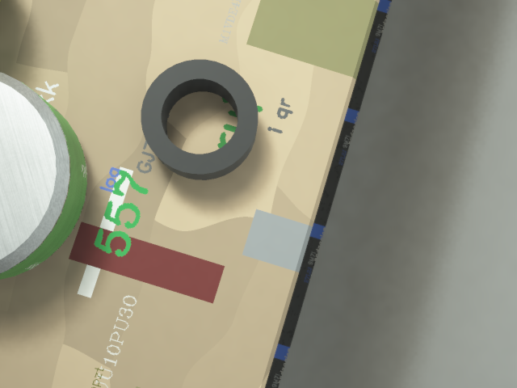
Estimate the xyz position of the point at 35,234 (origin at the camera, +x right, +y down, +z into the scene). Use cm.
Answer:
(-8.4, 1.5, 22.1)

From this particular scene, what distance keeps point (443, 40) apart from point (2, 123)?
0.547 m

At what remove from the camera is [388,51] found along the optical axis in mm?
1039

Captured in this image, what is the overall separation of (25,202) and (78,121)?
0.054 m

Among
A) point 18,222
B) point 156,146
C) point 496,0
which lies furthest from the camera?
point 496,0

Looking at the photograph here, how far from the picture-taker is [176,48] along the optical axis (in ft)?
0.874

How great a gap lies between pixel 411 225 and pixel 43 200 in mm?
403

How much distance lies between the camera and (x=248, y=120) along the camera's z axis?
0.802 ft

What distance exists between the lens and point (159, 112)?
0.244 metres

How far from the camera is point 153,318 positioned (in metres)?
0.253

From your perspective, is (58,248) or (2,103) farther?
(58,248)

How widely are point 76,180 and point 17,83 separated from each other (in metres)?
0.044

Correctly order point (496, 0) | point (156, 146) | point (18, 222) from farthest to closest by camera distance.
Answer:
point (496, 0), point (156, 146), point (18, 222)

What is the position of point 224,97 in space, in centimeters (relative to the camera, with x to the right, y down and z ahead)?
(-1.5, -4.3, 26.2)

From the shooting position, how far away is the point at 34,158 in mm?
224

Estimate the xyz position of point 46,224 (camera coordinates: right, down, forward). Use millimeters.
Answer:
(-81, 12, 223)

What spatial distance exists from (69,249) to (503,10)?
40.2 centimetres

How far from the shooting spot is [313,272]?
1.134 m

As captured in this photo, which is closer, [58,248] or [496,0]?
[58,248]

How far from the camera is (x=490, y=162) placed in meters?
0.407

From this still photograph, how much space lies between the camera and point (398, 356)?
474 millimetres

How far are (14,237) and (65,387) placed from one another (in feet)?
0.238
